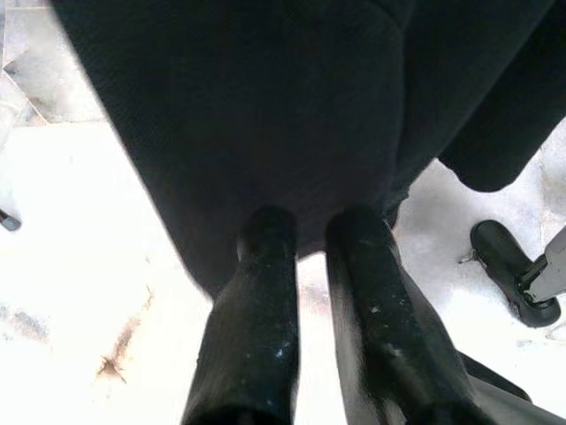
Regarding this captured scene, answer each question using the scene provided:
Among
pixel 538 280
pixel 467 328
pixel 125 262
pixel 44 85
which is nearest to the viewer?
pixel 538 280

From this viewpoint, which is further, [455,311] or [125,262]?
[125,262]

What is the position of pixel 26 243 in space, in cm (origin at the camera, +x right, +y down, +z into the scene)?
(-54.6, 6.0, 75.0)

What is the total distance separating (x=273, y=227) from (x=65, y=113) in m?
0.897

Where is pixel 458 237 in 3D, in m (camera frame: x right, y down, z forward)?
(0.318, 0.041, 0.641)

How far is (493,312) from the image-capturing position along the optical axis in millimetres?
604

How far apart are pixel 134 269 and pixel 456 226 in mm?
622

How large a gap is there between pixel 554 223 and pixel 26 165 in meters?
1.077

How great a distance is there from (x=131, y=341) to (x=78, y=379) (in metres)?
0.129

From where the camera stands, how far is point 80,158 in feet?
2.540

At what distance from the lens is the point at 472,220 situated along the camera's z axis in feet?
2.117

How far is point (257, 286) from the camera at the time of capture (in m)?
0.065

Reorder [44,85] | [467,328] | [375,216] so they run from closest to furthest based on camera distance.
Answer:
[375,216] → [467,328] → [44,85]

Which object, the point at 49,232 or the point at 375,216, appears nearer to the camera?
the point at 375,216

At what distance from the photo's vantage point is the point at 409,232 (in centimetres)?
65.3

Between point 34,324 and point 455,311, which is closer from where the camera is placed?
point 455,311

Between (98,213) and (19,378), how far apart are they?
0.352 m

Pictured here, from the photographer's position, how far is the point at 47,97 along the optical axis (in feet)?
2.667

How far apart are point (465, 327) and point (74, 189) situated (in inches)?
32.06

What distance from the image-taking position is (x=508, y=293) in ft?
1.932

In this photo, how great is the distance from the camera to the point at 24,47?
0.847 metres

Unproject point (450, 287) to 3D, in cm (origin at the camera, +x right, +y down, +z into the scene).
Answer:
(29.5, 12.6, 62.3)

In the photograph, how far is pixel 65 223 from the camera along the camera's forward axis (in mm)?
747
